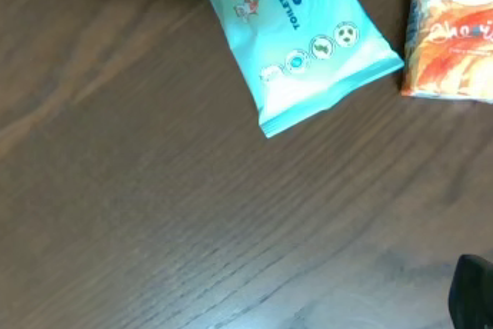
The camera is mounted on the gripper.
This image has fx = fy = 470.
In this photo, which way should my eyes move to go from the teal wipes pack located at 277,3 to the Kleenex pack located at 469,30, left or right?
Right
If this photo were mirrored by mistake, on which side of the Kleenex pack located at 469,30 would the teal wipes pack located at 277,3 appear, left or right?
Right
